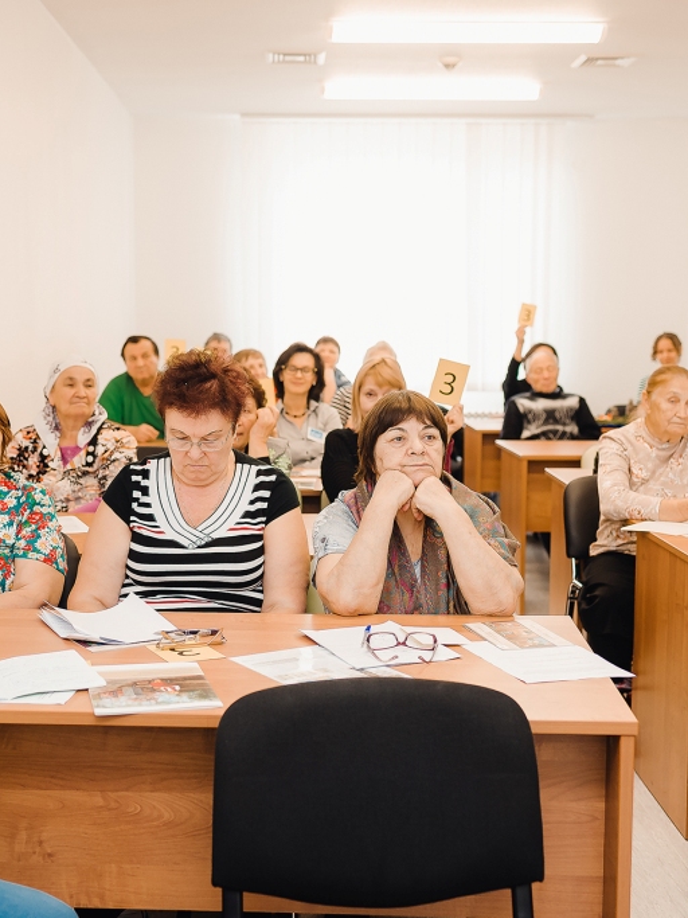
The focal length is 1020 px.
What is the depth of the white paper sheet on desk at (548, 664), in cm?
189.3
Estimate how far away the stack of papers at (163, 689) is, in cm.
175.1
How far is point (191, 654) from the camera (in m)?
1.969
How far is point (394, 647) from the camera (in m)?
1.975
